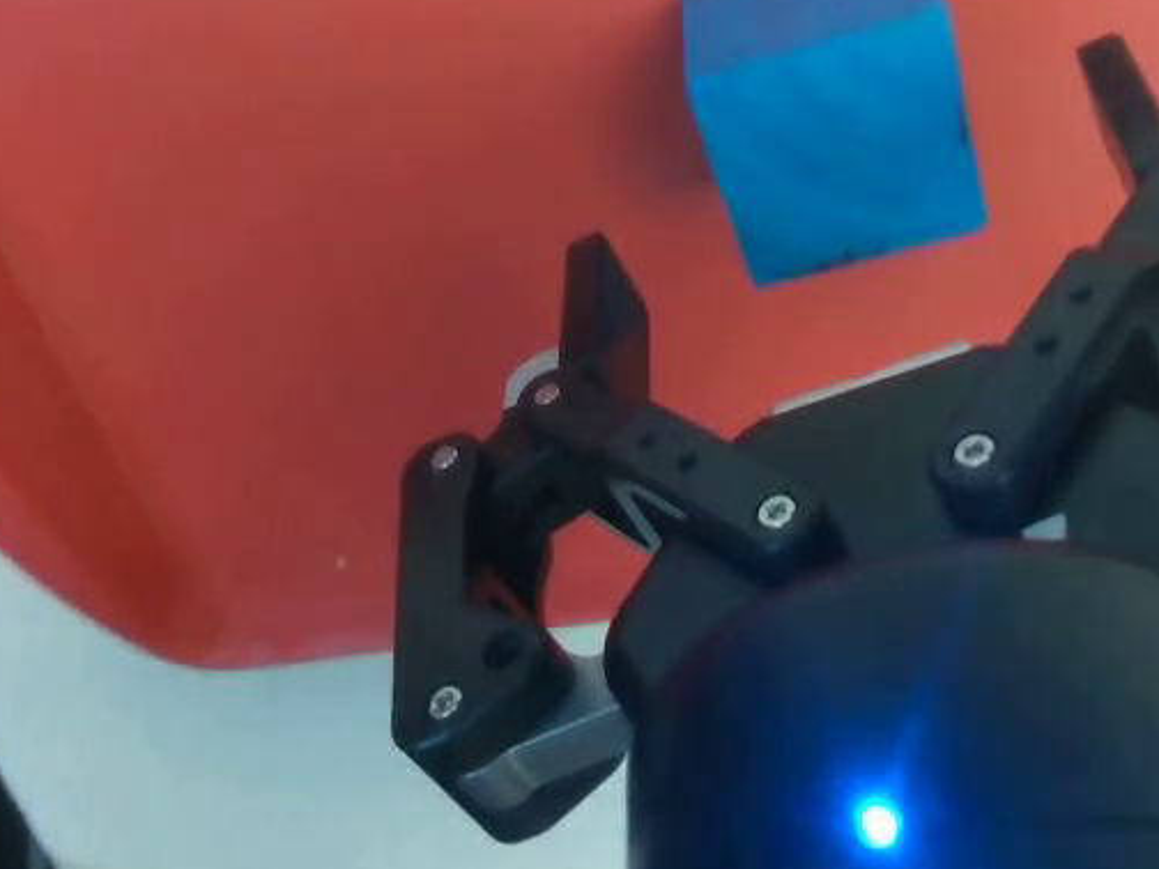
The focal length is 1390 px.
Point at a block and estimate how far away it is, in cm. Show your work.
Position in the image: (835, 97)
Opposite edges: (702, 136), (960, 70)
Apparent span = sqrt((960 - 702)**2 + (136 - 70)**2) = 266 px
True span ~ 4.6 cm
Distance from the camera = focal length * true span / apparent span = 1390 * 4.6 / 266 = 24.0 cm
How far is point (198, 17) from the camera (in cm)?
30.2
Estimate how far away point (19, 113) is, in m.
0.31
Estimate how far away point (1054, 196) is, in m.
0.33
